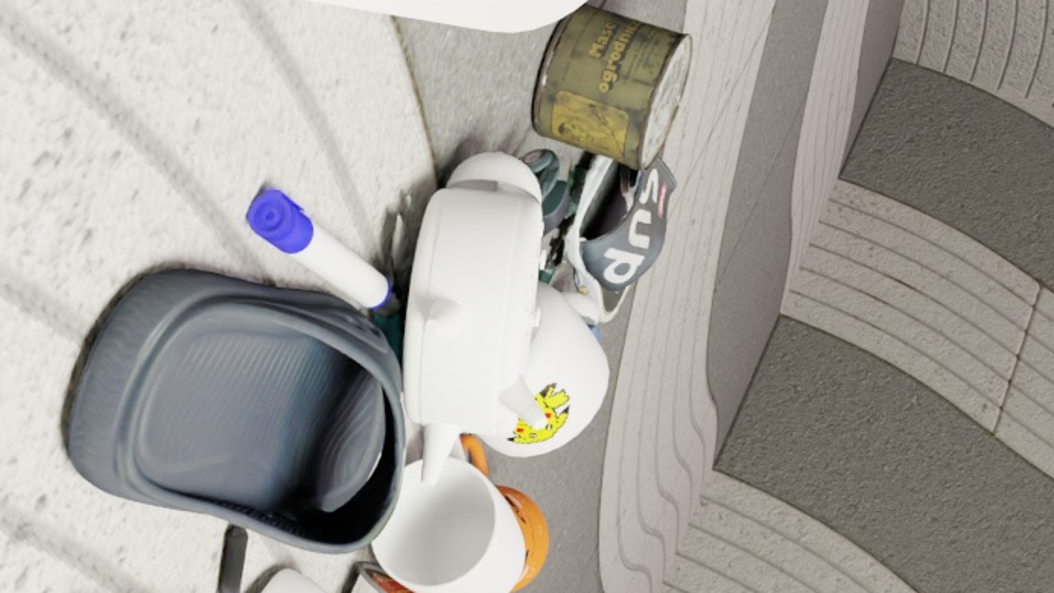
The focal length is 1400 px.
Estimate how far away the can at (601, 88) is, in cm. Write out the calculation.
Opposite edges: (632, 18), (587, 152)
Actual size ≈ 8.9 cm
Apparent size = sqrt((632 - 587)^2 + (152 - 18)^2) = 141 px
Distance from the camera = focal length * actual size / apparent size = 1400 * 8.9 / 141 = 88.4 cm
